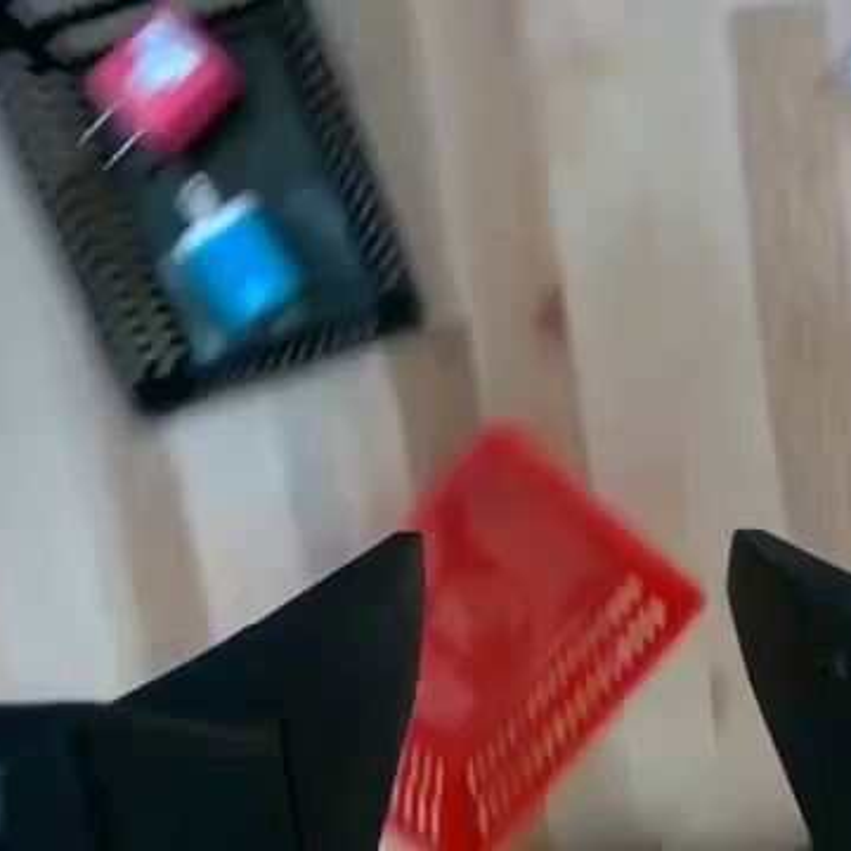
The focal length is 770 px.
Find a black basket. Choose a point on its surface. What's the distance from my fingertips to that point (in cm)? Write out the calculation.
Where the fingertips would meet: pixel (586, 567), depth: about 11.0 cm
Black basket: pixel (282, 152), depth: about 31.8 cm
Ahead = object depth - fingertip depth = 31.8 - 11.0 = 20.8 cm
Right of the fingertips: about -10.7 cm
Down from the fingertips: about -13.6 cm
Total distance = sqrt(ahead^2 + right^2 + down^2) = sqrt(20.8^2 + (-10.7)^2 + (-13.6)^2) = 27.1 cm
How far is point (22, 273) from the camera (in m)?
0.31
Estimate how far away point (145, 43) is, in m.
0.27
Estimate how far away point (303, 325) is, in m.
0.32
